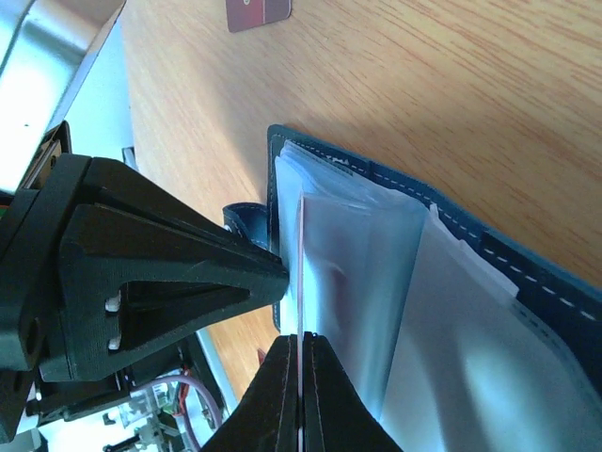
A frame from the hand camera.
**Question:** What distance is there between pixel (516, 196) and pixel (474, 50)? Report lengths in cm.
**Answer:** roughly 3.0 cm

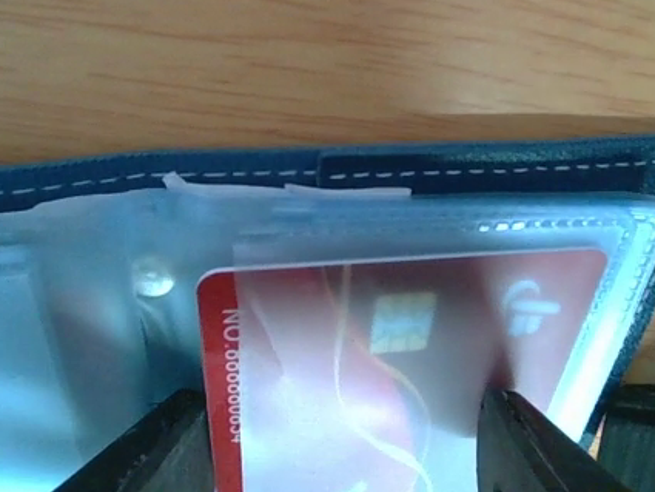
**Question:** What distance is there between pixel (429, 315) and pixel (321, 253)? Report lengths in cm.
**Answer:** roughly 1.9 cm

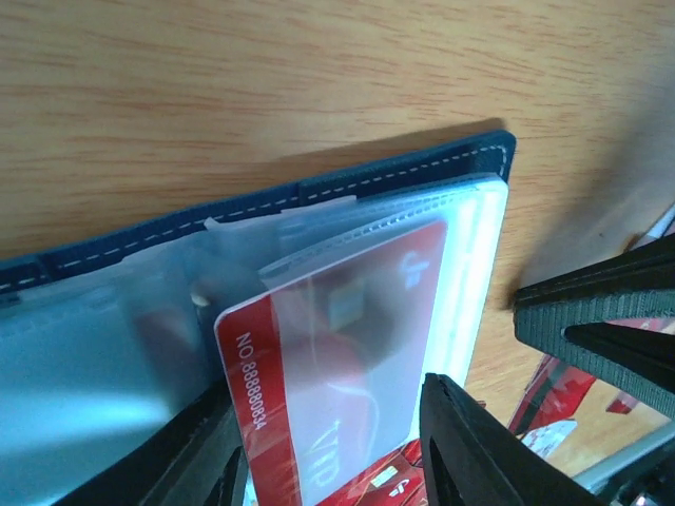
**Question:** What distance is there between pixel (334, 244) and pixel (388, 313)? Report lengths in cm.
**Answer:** roughly 2.5 cm

